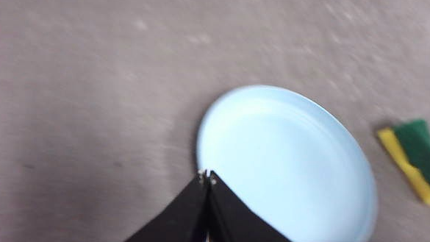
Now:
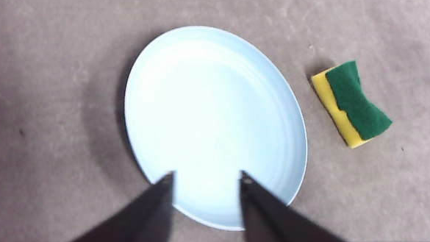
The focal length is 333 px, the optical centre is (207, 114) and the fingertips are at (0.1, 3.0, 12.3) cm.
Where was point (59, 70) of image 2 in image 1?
[150, 119]
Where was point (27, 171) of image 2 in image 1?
[119, 195]
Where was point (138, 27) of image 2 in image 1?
[214, 89]
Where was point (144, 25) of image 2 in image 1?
[219, 87]
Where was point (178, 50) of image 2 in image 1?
[246, 106]
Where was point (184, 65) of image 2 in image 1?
[250, 118]
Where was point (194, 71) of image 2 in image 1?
[260, 124]
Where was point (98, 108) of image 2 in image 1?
[177, 150]
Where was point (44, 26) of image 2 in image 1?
[142, 87]
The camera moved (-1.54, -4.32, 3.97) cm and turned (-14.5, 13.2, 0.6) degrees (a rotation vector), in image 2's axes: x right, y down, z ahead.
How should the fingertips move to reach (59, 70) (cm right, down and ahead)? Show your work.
Match in image 1: (150, 119)
Lens distortion: small
With the camera's turn undone = (150, 119) rotated by (14.5, -13.2, -0.6) degrees = (62, 31)
Disparity in y = 31 - 70 = -39 px
Pixels from centre = 31 - 114 = -83 px
Depth = (focal length · move down - pixels from centre · move ahead) / disparity = (333 · (-4.32) - (-83) · 3.97) / (-39) = (-1438.56 - (-329.51)) / (-39) = -1109.05 / (-39) = 28.4 cm
Right of the camera = (x - centre x) · depth / focal length = (59 - 207) · 28.4 / 333 = -12.6 cm
Down from the camera = (y - centre y) · depth / focal length = (70 - 114) · 28.4 / 333 = -3.8 cm
From the fingertips = (right, down, depth) - fingertips = (-12.6, -3.8, 28.4) - (0.1, 3.0, 12.3) = (-12.7, -6.8, 16.1) cm
Would the fingertips close on that exact spot? no
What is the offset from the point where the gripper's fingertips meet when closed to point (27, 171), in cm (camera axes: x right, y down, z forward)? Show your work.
Match in image 1: (119, 195)
Lens distortion: small
With the camera's turn undone = (119, 195) rotated by (14.5, -13.2, -0.6) degrees = (34, 114)
Disparity in y = 114 - 171 = -57 px
Pixels from centre = 114 - 114 = 0 px
Depth = (focal length · move down - pixels from centre · move ahead) / disparity = (333 · (-4.32) - 0 · 3.97) / (-57) = (-1438.56 - 0) / (-57) = -1438.56 / (-57) = 25.2 cm
Right of the camera ≈ -13.4 cm
Down from the camera ≈ 4.3 cm
From the fingertips = (right, down, depth) - fingertips = (-13.4, 4.3, 25.2) - (0.1, 3.0, 12.3) = (-13.5, 1.3, 12.9) cm
Would the fingertips close on that exact spot? no
